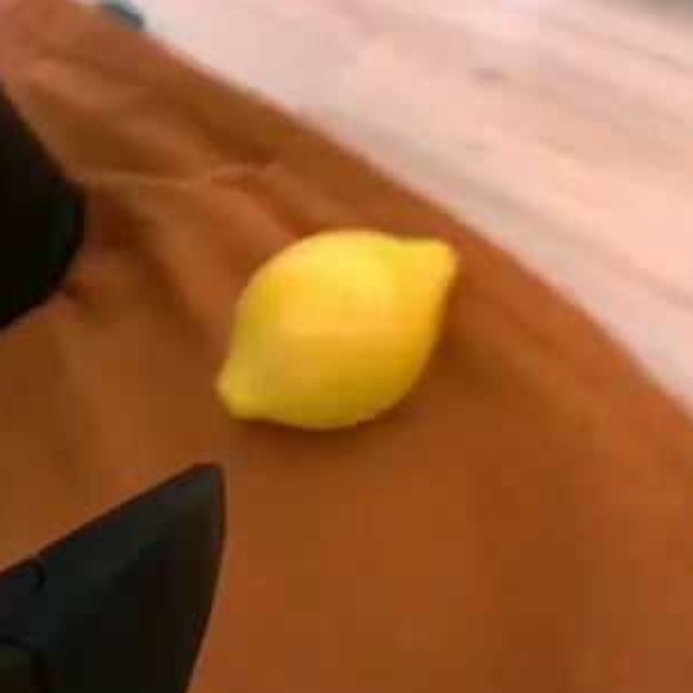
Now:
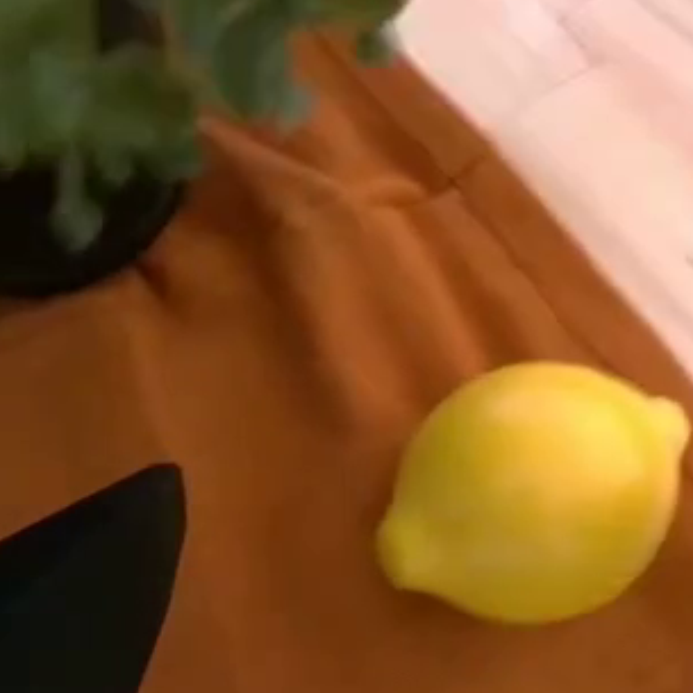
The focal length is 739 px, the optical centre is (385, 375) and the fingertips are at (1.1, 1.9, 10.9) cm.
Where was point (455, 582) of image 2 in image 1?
[277, 405]
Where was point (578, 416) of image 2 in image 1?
[346, 266]
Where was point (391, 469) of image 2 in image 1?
[226, 344]
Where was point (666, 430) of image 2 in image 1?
[425, 256]
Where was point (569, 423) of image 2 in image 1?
[339, 272]
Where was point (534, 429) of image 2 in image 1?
[312, 282]
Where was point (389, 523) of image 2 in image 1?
[224, 376]
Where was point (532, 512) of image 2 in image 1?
[321, 339]
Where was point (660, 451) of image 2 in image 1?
[418, 271]
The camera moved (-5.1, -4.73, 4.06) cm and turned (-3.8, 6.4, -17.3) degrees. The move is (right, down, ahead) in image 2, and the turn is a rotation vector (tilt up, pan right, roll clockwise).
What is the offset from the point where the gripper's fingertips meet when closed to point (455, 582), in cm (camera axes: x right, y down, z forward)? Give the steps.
Same point in image 1: (277, 405)
Lens distortion: small
Corrected for the turn = (277, 405) rotated by (3.8, -6.4, 17.3) degrees = (195, 310)
Parallax in y = 310 - 582 = -272 px
Pixels from centre = 310 - 375 = -65 px
Depth = (focal length * move down - pixels from centre * move ahead) / parallax = (739 * (-4.73) - (-65) * 4.06) / (-272) = (-3495.47 - (-263.9)) / (-272) = -3231.57 / (-272) = 11.9 cm
Right of the camera = (x - centre x) * depth / focal length = (455 - 385) * 11.9 / 739 = 1.1 cm
Down from the camera = (y - centre y) * depth / focal length = (582 - 375) * 11.9 / 739 = 3.3 cm
From the fingertips = (right, down, depth) - fingertips = (1.1, 3.3, 11.9) - (1.1, 1.9, 10.9) = (0.0, 1.4, 1.0) cm
Is that point where the fingertips would close? maybe
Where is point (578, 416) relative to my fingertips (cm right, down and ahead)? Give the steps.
Same point in image 1: (346, 266)
Lens distortion: small
Corrected for the turn = (346, 266) rotated by (3.8, -6.4, 17.3) degrees = (305, 195)
Parallax in x = 305 - 578 = -273 px
Pixels from centre = 305 - 385 = -80 px
Depth = (focal length * move right - pixels from centre * move ahead) / parallax = (739 * (-5.1) - (-80) * 4.06) / (-273) = (-3768.9 - (-324.8)) / (-273) = -3444.1 / (-273) = 12.6 cm
Right of the camera = (x - centre x) * depth / focal length = (578 - 385) * 12.6 / 739 = 3.3 cm
Down from the camera = (y - centre y) * depth / focal length = (416 - 375) * 12.6 / 739 = 0.7 cm
From the fingertips = (right, down, depth) - fingertips = (3.3, 0.7, 12.6) - (1.1, 1.9, 10.9) = (2.2, -1.2, 1.7) cm
Is that point where the fingertips would close? no
